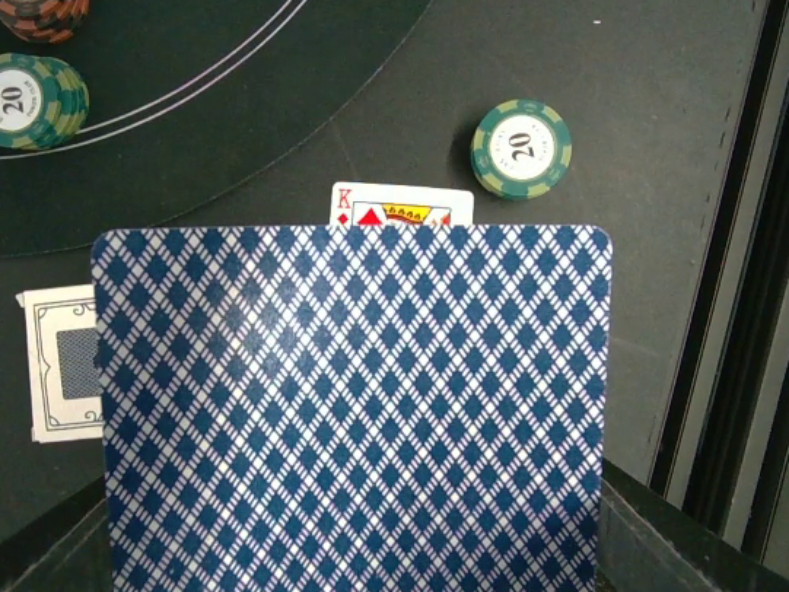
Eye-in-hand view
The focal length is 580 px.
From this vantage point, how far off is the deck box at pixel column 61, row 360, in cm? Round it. 24 cm
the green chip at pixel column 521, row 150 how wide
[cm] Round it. 4 cm
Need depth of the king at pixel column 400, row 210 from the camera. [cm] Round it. 25 cm
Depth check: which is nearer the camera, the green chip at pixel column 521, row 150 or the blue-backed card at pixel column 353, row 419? The blue-backed card
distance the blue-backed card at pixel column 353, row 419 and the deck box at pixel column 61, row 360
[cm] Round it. 21 cm
